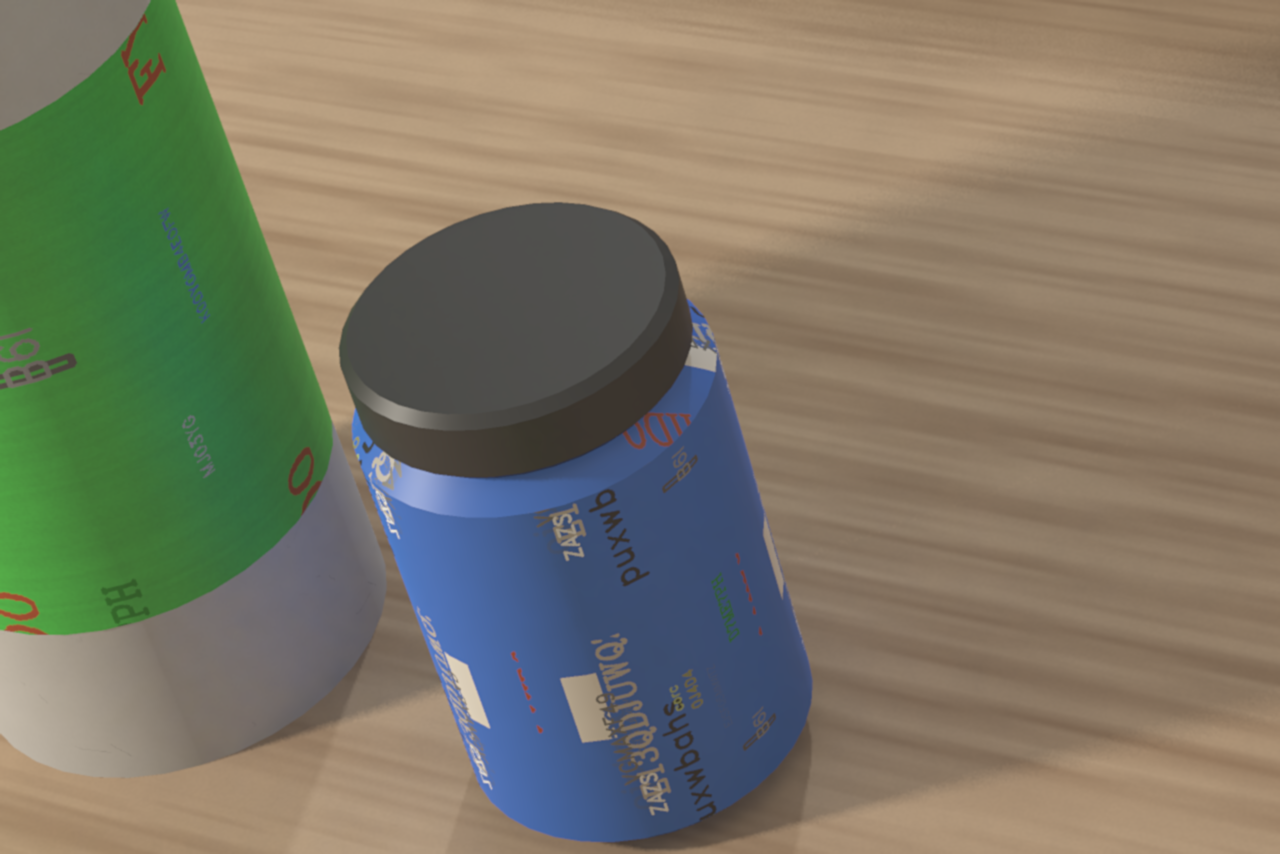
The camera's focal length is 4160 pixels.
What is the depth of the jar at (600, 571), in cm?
78.0
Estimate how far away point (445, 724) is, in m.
0.825
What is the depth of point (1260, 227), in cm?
88.2
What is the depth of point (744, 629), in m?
0.765
